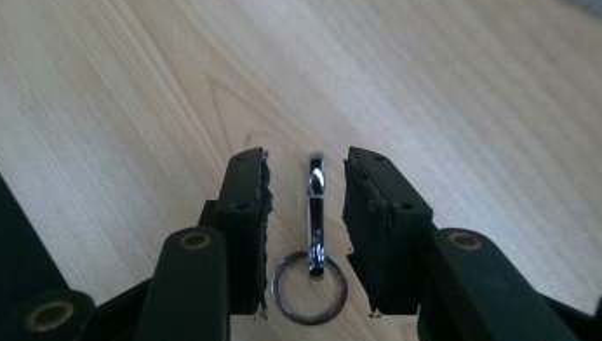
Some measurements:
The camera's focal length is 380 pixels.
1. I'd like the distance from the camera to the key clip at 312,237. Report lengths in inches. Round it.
6 inches
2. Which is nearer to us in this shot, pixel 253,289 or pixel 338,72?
pixel 253,289
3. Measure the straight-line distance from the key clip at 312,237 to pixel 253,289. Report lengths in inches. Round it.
3 inches
